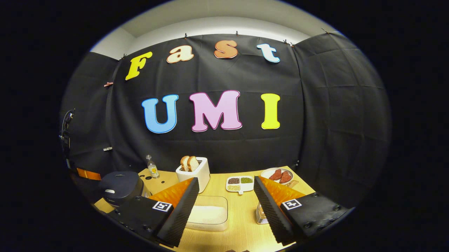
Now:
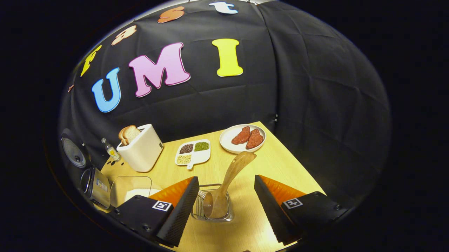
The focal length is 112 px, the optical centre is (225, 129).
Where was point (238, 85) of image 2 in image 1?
[274, 137]
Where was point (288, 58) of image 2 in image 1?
[313, 113]
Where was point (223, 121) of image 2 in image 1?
[258, 164]
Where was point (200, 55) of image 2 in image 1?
[251, 107]
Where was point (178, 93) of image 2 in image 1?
[229, 136]
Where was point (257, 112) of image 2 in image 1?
[284, 158]
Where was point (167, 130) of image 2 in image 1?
[212, 164]
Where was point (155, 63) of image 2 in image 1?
[215, 105]
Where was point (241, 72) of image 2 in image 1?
[278, 126]
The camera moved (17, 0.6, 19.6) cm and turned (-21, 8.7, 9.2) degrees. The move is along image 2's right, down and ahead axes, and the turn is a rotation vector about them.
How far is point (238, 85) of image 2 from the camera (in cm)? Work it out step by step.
Match in image 1: (274, 137)
Lens distortion: too large to triangulate
Estimated depth ~ 65.3 cm
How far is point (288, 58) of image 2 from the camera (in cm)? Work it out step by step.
Match in image 1: (313, 113)
Lens distortion: too large to triangulate
Estimated depth ~ 53.0 cm
